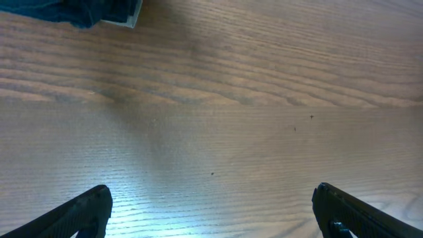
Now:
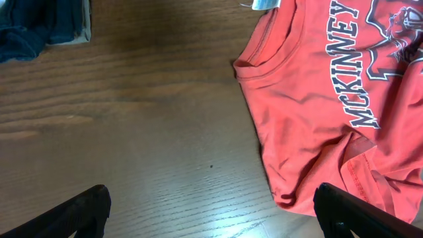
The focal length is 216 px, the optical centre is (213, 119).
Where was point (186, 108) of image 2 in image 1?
[203, 115]
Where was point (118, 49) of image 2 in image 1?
[157, 44]
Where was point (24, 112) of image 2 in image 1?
[44, 74]
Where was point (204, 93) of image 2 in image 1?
[222, 106]
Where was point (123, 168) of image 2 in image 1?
[131, 157]
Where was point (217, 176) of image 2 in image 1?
[214, 184]
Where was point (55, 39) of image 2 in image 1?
[109, 17]
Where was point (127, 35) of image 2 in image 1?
[170, 34]
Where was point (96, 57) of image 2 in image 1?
[135, 44]
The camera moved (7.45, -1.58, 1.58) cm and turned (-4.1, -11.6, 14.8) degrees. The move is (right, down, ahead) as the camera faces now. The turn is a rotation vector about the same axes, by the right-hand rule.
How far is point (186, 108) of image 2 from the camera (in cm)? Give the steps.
Match in image 1: (203, 115)
Lens distortion: small
Without the rotation = (203, 115) rotated by (4.1, 11.6, -14.8) degrees = (244, 97)
Parallax in x = 244 − 186 = 58 px
Pixels from centre = 244 − 213 = 31 px
Depth = (focal length × move right − pixels from centre × move ahead) ÷ parallax = (216 × 7.45 − 31 × 1.58) ÷ 58 = (1609.2 − 48.98) ÷ 58 = 1560.22 ÷ 58 = 26.9 cm
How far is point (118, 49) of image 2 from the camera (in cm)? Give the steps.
Match in image 1: (157, 44)
Lens distortion: small
Without the rotation = (157, 44) rotated by (4.1, 11.6, -14.8) degrees = (182, 41)
Parallax in x = 182 − 118 = 64 px
Pixels from centre = 182 − 213 = -31 px
Depth = (focal length × move right − pixels from centre × move ahead) ÷ parallax = (216 × 7.45 − (-31) × 1.58) ÷ 64 = (1609.2 − (-48.98)) ÷ 64 = 1658.18 ÷ 64 = 25.9 cm
